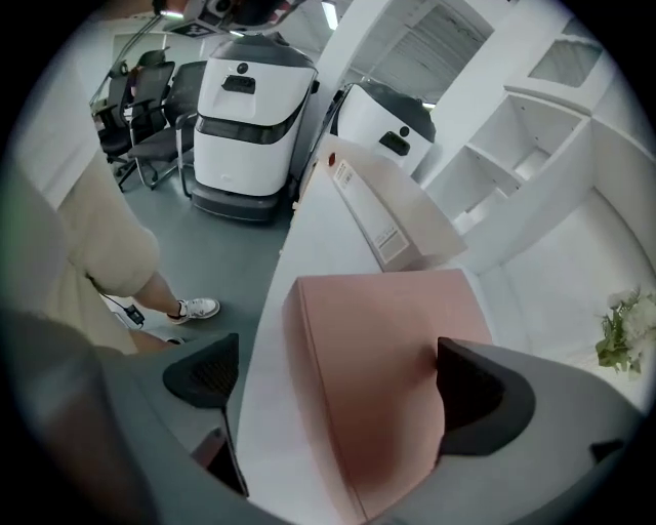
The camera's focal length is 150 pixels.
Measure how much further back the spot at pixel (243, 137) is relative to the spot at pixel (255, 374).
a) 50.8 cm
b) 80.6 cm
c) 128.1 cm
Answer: a
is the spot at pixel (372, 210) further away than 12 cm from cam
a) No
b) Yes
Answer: b
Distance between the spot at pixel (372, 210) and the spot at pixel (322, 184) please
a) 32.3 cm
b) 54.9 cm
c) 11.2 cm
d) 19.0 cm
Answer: c
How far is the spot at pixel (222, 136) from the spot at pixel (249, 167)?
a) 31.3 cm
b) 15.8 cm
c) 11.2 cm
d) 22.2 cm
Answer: d
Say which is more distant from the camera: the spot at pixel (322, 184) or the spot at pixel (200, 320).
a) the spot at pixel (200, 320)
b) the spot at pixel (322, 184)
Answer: a
